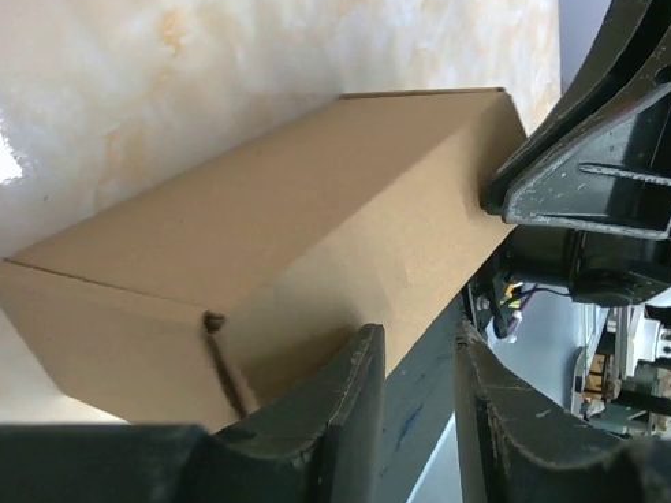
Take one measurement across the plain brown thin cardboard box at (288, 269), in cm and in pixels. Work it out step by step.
Real span ≈ 16.5 cm
Edges: (53, 378), (489, 177)
Span in the image = √((489 − 53)² + (378 − 177)²) = 480 px
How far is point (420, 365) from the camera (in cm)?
40.0
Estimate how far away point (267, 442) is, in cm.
7.0
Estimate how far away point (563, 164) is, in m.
0.199
